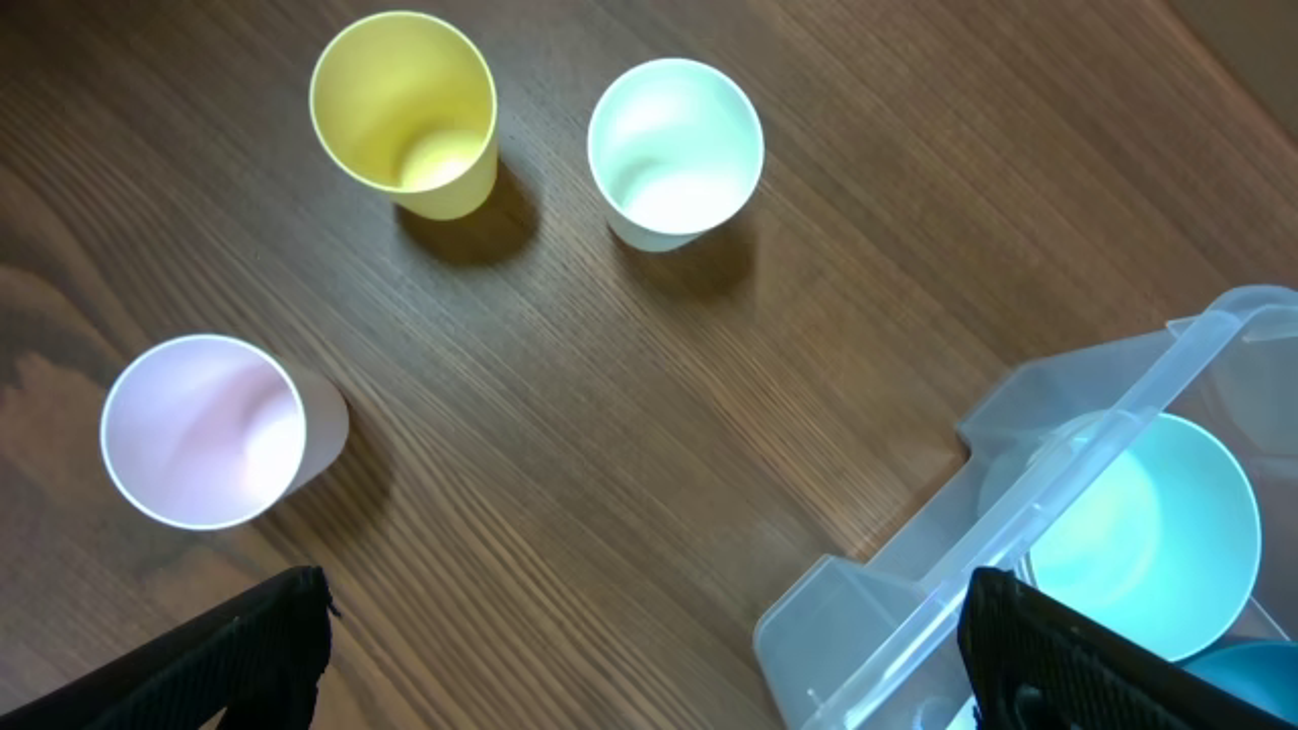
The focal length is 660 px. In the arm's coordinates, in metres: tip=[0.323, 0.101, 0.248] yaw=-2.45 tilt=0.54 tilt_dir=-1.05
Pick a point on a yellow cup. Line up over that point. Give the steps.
Yellow cup: at (402, 88)
Spot straight below the gripper: (597, 464)
Error right in the picture ≈ -0.097 m
Error up in the picture ≈ 0.183 m
Picture right, in the arm's axes = (cos(yaw), sin(yaw)) = (cos(-2.45), sin(-2.45)) = (-0.770, -0.638)
Picture up, in the arm's axes = (-sin(yaw), cos(yaw)) = (0.638, -0.770)
Move = error right * picture right + error up * picture up = -0.097 * (-0.770, -0.638) + 0.183 * (0.638, -0.770) = (0.191, -0.079) m
New position = tip + move = (0.323, 0.101) + (0.191, -0.079) = (0.514, 0.022) m
Length of the move = sqrt(0.191^2 + (-0.079)^2) = 0.207 m
Lined up before moving (within 0.02 m)? 0.207 >= 0.02, so no
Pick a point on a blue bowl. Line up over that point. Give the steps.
Blue bowl: at (1250, 670)
Spot straight below the gripper: (597, 464)
Error right in the picture ≈ 0.318 m
Error up in the picture ≈ -0.096 m
Picture right, in the arm's axes = (cos(yaw), sin(yaw)) = (cos(-2.45), sin(-2.45)) = (-0.770, -0.638)
Picture up, in the arm's axes = (-sin(yaw), cos(yaw)) = (0.638, -0.770)
Move = error right * picture right + error up * picture up = 0.318 * (-0.770, -0.638) + (-0.096) * (0.638, -0.770) = (-0.306, -0.129) m
New position = tip + move = (0.323, 0.101) + (-0.306, -0.129) = (0.017, -0.028) m
Length of the move = sqrt((-0.306)^2 + (-0.129)^2) = 0.332 m
Lined up before moving (within 0.02 m)? 0.332 >= 0.02, so no
